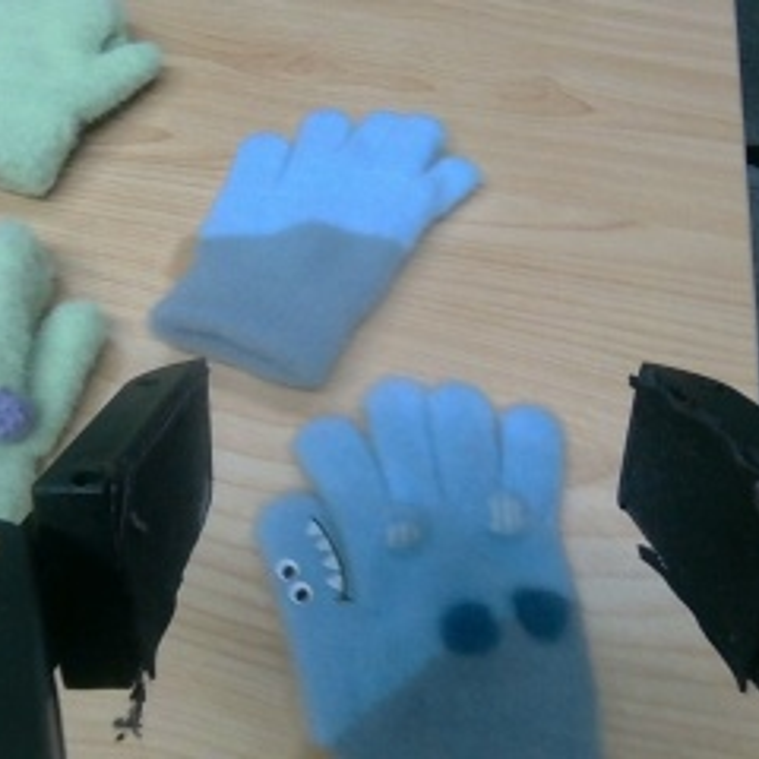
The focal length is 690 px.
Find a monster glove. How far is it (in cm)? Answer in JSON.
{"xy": [422, 589], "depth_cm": 17.0}
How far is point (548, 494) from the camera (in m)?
0.188
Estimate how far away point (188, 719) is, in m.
0.164
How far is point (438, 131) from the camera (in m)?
0.257
